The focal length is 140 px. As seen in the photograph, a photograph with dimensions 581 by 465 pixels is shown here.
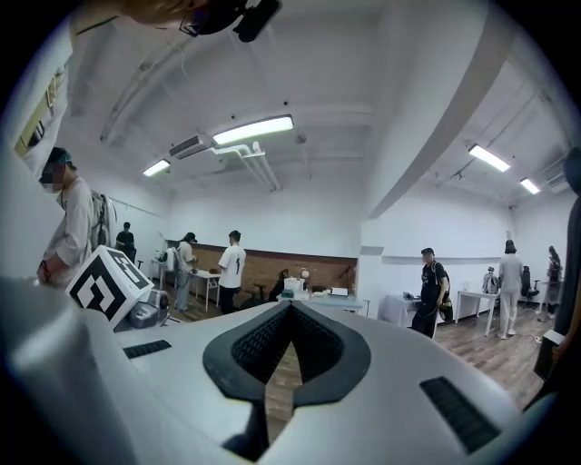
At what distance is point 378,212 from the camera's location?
1.906 m

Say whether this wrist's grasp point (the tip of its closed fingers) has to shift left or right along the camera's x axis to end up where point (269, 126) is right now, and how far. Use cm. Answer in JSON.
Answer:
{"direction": "left", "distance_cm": 26.7}

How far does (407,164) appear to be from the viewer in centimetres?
90.6

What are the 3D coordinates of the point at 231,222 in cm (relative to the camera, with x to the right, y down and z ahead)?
(-132.8, -26.9, 282.1)

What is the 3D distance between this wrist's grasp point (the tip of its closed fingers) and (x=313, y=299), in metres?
1.889

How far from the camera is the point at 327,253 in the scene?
233.7 cm

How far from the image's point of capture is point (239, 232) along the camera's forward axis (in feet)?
6.882

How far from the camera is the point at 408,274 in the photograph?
2.033 meters

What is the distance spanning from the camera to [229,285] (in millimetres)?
1855

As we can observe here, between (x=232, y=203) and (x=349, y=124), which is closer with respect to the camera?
(x=349, y=124)

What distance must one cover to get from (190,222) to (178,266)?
5.230 feet

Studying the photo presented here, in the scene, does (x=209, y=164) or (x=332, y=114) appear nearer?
(x=332, y=114)

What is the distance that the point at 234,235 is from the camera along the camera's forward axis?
79.96 inches

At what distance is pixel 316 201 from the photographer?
2.545m

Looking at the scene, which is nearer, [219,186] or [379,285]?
[379,285]

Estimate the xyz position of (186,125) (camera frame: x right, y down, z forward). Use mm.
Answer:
(-1790, -1842, 1606)

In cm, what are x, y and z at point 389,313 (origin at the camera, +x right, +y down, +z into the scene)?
(168.7, 137.3, 188.1)

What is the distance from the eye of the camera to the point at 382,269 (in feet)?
7.105

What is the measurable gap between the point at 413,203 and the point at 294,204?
239.7cm

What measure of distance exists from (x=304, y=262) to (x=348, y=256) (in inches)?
30.77

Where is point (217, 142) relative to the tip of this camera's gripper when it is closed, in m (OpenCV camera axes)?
(-1.045, -1.351, 1.466)

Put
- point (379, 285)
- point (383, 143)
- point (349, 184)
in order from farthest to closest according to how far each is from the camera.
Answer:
point (349, 184)
point (379, 285)
point (383, 143)

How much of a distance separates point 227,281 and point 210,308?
45.63 inches

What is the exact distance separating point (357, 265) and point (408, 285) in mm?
1107

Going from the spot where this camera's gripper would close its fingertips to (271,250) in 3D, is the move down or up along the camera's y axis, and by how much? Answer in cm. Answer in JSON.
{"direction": "down", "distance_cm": 24.3}

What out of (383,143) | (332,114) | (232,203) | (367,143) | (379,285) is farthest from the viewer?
(232,203)

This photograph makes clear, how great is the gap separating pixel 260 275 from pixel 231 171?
2.264m
